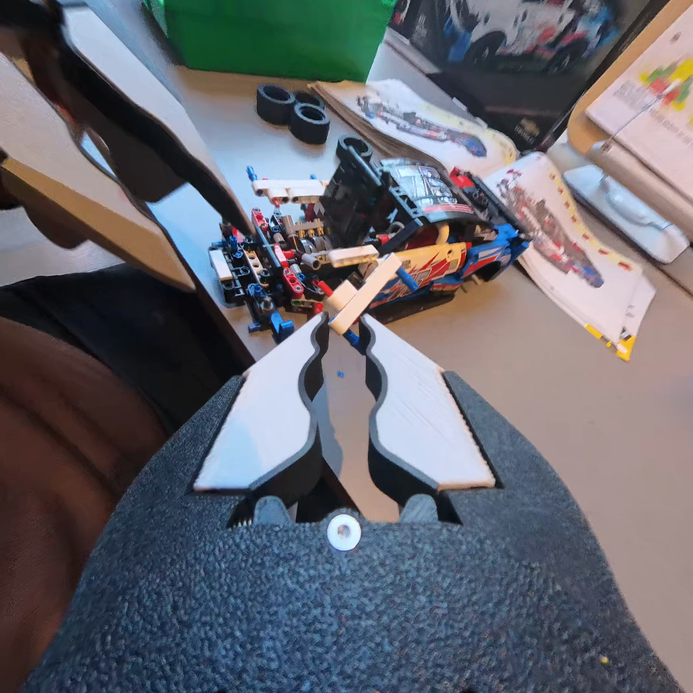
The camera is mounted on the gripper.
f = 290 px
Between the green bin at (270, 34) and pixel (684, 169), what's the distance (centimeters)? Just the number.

55.7

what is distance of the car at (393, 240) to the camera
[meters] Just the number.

0.209

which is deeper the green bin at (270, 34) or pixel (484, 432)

green bin at (270, 34)

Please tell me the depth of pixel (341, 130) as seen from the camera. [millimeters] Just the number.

377

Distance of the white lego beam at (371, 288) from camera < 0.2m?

Yes

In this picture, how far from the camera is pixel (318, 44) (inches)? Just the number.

15.1

